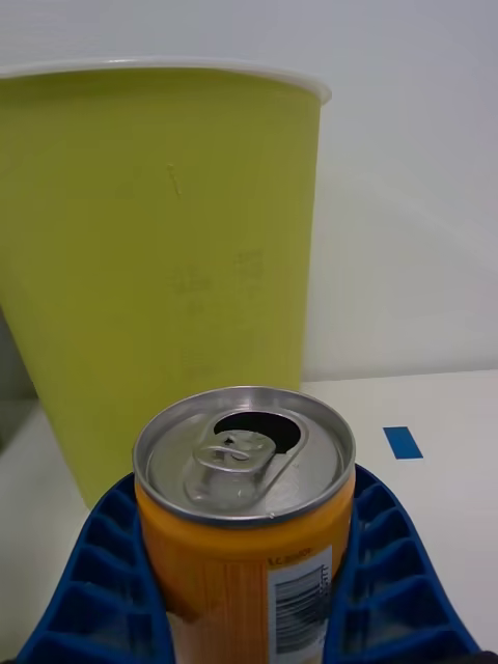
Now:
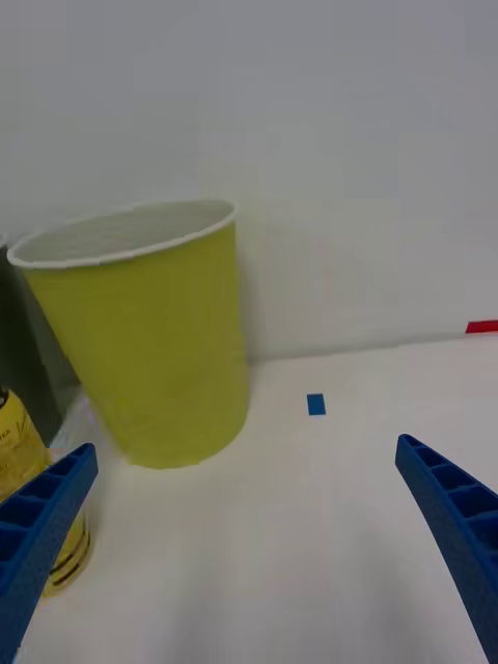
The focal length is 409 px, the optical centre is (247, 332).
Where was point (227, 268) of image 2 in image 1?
[308, 178]
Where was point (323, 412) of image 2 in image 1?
[416, 455]
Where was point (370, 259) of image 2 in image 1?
[469, 241]
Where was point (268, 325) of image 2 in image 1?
[316, 329]
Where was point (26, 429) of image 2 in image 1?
out of view
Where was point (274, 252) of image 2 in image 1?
[337, 220]
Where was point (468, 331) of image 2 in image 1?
out of view
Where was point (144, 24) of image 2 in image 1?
out of view
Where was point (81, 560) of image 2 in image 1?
out of view
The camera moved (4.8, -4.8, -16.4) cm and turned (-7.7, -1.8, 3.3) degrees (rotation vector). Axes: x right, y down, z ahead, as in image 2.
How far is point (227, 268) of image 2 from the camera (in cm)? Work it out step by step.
Same point in image 1: (308, 178)
Lens distortion: small
With the camera's turn undone = (308, 178) rotated by (7.7, 1.8, -3.3) degrees = (314, 107)
Parallax in y = 107 − 268 = -161 px
Pixels from centre = 107 − 332 = -225 px
Depth = (focal length × move down − pixels from centre × move ahead) / parallax = (409 × (-4.8) − (-225) × (-16.4)) / (-161) = (-1963.2 − 3690) / (-161) = -5653.2 / (-161) = 35.1 cm
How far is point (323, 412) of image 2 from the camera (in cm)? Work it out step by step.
Same point in image 1: (416, 455)
Lens distortion: small
With the camera's turn undone = (416, 455) rotated by (7.7, 1.8, -3.3) degrees = (431, 388)
Parallax in x = 431 − 323 = 108 px
Pixels from centre = 431 − 247 = 184 px
Depth = (focal length × move right − pixels from centre × move ahead) / parallax = (409 × 4.8 − 184 × (-16.4)) / 108 = (1963.2 − (-3017.6)) / 108 = 4980.8 / 108 = 46.1 cm
